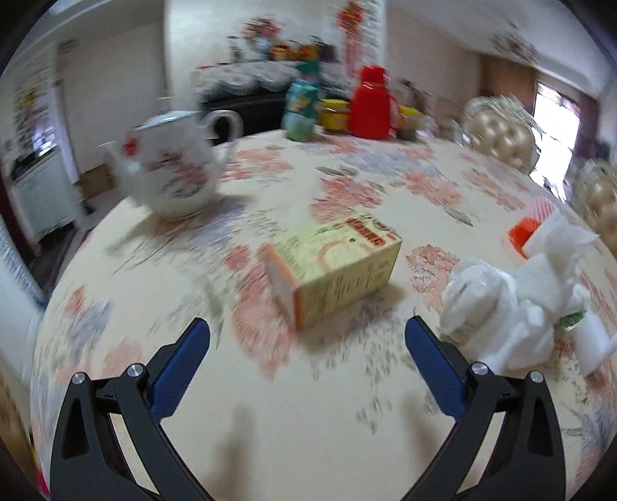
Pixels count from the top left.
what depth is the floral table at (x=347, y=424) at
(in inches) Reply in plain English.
The camera is 4.6in from the floral table at (x=347, y=424).

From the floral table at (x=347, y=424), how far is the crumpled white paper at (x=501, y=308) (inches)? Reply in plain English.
Roughly 4.9in in a straight line.

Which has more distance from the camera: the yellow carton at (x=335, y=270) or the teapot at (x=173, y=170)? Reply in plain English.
The teapot is further away.

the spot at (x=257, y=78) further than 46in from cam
Yes

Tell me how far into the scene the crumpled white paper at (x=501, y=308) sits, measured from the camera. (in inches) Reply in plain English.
Roughly 4.6in.

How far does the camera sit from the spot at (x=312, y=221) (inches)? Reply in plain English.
The camera is 11.3in from the spot at (x=312, y=221).

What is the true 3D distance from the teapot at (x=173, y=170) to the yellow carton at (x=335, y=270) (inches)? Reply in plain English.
I'd say 9.1in.

